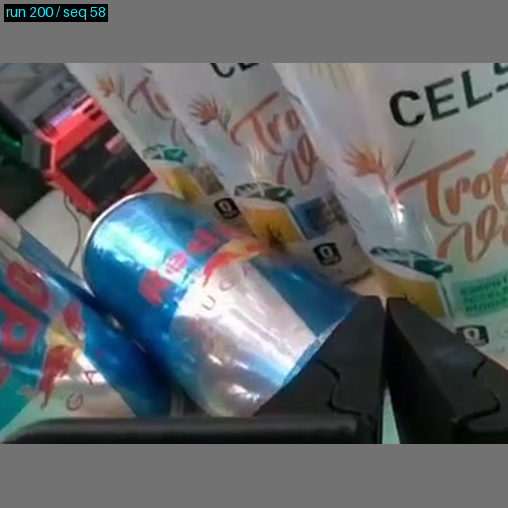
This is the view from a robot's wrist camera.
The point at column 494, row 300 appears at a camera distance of 112 millimeters.
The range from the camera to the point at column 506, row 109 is 76 millimeters.
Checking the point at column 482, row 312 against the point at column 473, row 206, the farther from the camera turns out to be the point at column 482, row 312.
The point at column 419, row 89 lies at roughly 73 millimeters from the camera.
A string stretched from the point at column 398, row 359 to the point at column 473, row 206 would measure 33 millimeters.
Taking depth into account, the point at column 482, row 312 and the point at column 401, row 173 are 50 millimeters apart.
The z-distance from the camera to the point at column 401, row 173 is 87 millimeters.
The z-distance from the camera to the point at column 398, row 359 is 85 millimeters.
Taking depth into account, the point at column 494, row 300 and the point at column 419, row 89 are 63 millimeters apart.
